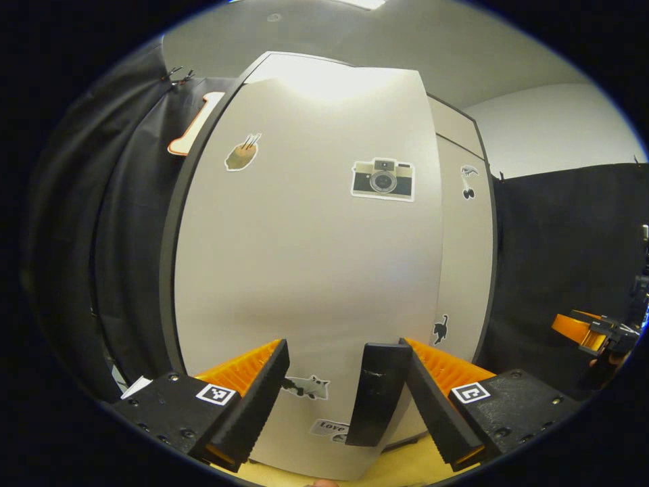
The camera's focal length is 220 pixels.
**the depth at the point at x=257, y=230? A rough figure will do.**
That's 17 centimeters.

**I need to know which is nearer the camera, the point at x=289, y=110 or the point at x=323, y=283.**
The point at x=323, y=283 is nearer the lens.

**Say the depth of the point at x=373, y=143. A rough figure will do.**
It's about 17 centimeters away.

